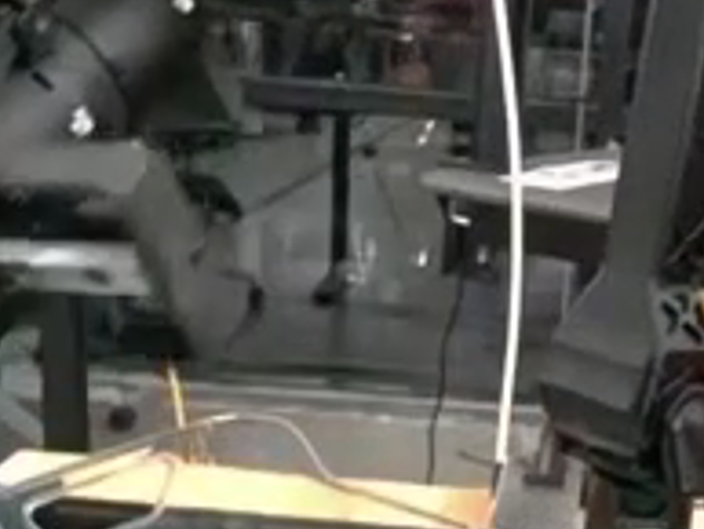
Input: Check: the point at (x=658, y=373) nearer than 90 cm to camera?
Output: yes
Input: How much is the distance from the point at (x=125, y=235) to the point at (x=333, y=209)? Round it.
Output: approximately 345 cm
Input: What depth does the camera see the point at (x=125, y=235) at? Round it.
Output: approximately 28 cm
